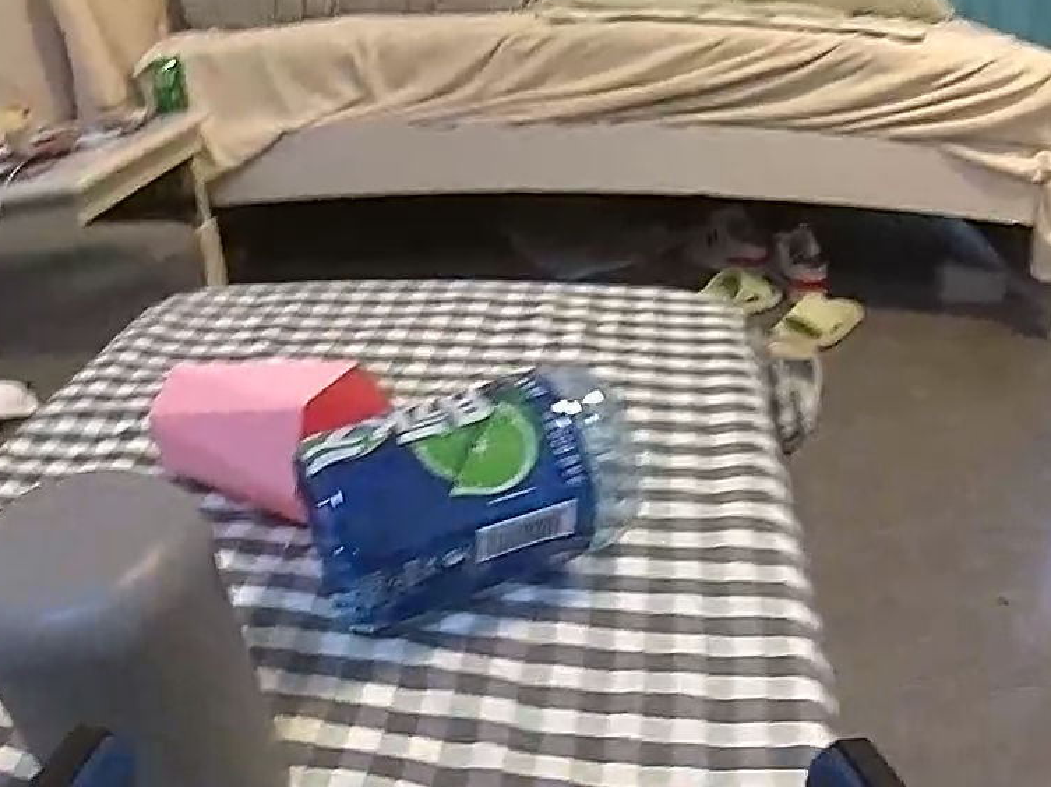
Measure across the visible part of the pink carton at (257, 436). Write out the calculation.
Actual size ≈ 6.1 cm
Opposite edges: (234, 497), (287, 359)
Size in pixels = sqrt((287 - 234)^2 + (497 - 359)^2) = 148 px
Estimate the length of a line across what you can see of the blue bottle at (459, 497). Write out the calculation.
Actual size ≈ 11.1 cm
Opposite edges: (316, 545), (632, 441)
Size in pixels = sqrt((632 - 316)^2 + (545 - 441)^2) = 333 px
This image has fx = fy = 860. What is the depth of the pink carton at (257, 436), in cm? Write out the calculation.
Distance = focal length * actual size / size in pixels = 860 * 6.1 / 148 = 35.4 cm
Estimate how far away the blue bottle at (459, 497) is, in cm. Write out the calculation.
Distance = focal length * actual size / size in pixels = 860 * 11.1 / 333 = 28.7 cm
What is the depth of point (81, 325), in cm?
99.5
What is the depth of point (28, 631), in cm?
17.3
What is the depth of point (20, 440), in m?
0.425
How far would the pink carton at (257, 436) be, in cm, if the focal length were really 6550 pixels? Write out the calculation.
Distance = focal length * actual size / size in pixels = 6550 * 6.1 / 148 = 270.0 cm
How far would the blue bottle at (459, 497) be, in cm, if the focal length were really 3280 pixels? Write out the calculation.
Distance = focal length * actual size / size in pixels = 3280 * 11.1 / 333 = 109.3 cm
